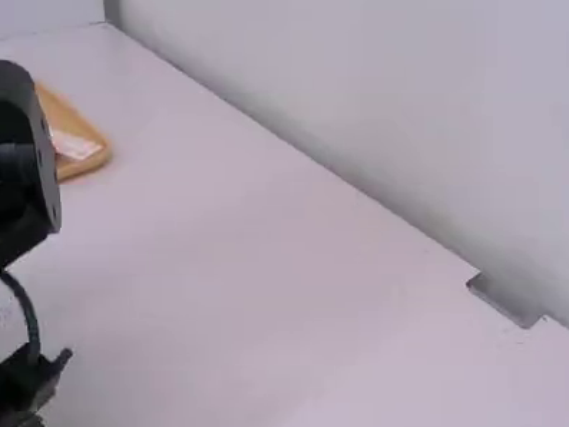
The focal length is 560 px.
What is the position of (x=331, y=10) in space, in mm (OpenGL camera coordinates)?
(49, 206, -577)

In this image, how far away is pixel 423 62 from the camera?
51.2cm

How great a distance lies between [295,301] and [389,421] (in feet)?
0.410

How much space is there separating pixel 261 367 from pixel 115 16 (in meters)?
0.735

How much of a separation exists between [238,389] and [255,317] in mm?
68

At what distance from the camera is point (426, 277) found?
0.491 metres

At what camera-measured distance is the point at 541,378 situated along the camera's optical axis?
40.8 cm

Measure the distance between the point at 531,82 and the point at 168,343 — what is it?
0.344 meters

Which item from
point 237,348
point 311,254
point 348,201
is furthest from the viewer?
point 348,201

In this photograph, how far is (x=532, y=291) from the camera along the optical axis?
1.622 ft

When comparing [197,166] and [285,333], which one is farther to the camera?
[197,166]

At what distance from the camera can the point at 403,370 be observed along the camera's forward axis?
0.406 meters

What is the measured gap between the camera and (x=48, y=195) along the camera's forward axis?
22.3 cm

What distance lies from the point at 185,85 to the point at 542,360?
0.552m

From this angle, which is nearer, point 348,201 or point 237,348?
point 237,348

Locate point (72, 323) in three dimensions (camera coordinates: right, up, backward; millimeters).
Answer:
(-156, -81, -419)

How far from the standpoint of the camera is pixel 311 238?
1.710 feet

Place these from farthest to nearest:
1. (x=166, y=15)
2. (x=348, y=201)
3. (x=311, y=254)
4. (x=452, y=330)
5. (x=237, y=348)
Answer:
(x=166, y=15) > (x=348, y=201) > (x=311, y=254) > (x=452, y=330) > (x=237, y=348)

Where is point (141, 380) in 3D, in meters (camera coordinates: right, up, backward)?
(-0.097, -0.114, -0.383)

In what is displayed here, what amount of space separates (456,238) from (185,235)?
10.21 inches

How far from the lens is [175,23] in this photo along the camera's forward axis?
81.2cm

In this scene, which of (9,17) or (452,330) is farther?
(9,17)

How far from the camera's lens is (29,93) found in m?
0.215
